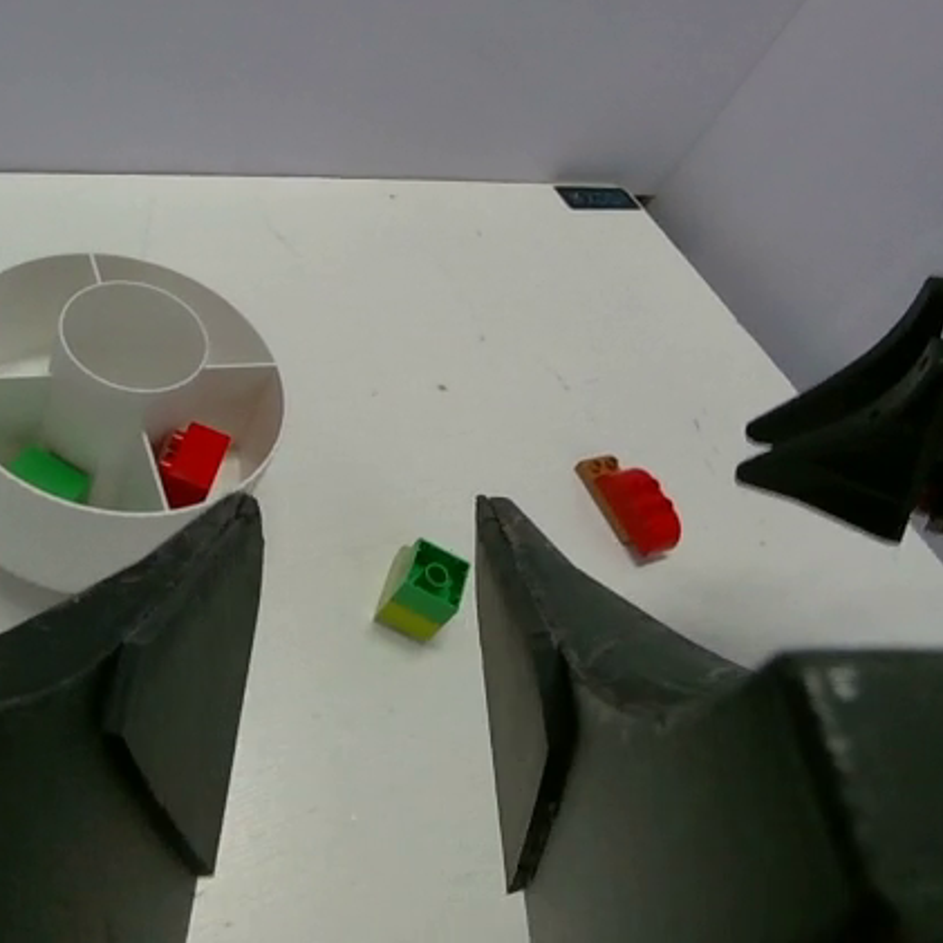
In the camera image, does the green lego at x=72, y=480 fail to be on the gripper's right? Yes
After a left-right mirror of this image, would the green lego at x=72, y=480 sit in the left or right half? Right
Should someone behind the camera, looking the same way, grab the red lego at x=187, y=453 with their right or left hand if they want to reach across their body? Right
